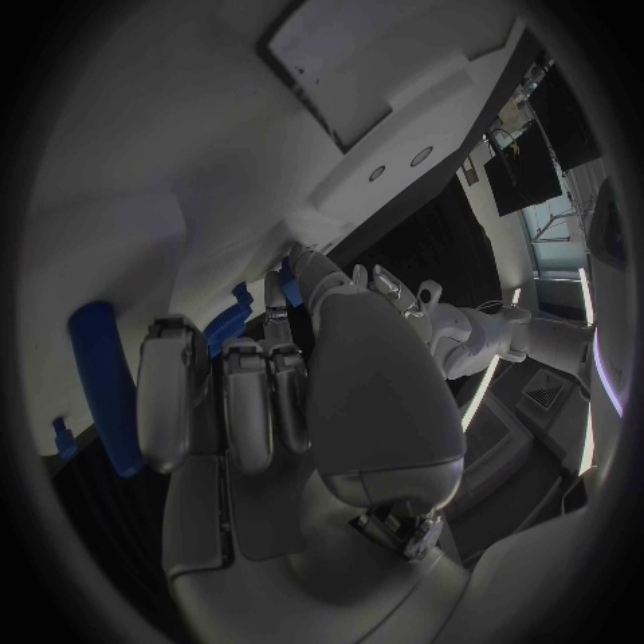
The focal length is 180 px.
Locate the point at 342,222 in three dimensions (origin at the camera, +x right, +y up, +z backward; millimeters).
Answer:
(27, 85, -184)

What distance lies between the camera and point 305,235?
0.500 feet

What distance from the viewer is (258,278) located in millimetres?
174

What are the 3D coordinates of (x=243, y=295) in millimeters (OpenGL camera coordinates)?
(-69, 19, -161)

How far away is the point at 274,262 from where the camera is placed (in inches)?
6.46

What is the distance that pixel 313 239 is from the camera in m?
0.178

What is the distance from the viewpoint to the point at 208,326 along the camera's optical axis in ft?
0.608

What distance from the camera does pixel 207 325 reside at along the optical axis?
0.181 metres

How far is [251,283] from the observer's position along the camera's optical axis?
0.171 m

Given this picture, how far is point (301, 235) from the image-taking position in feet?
0.478

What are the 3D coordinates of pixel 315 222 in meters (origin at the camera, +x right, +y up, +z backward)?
(-0.001, 0.064, -0.139)

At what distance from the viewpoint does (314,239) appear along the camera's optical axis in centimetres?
18.1
